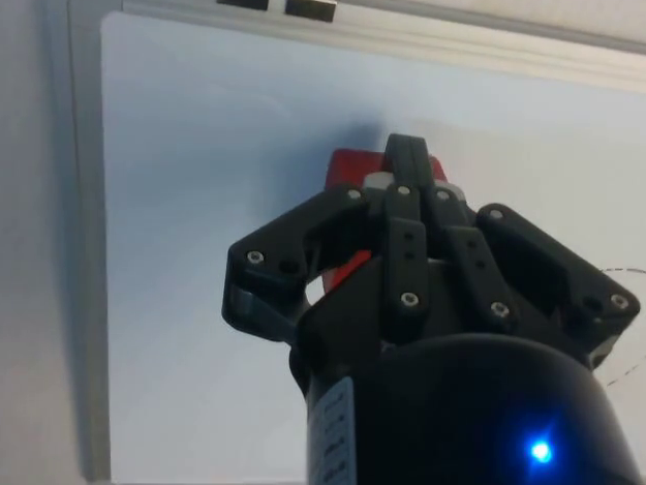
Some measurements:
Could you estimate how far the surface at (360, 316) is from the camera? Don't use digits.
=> one hundred forty millimetres
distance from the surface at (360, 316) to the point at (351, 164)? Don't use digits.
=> one hundred thirty-nine millimetres
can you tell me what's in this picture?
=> a black robot gripper is over a red object on a white surface, with a blue light glowing on the gripper's body.
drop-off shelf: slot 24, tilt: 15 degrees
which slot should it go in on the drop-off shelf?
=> slot 24
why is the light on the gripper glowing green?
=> it's actually glowing blue, not green.
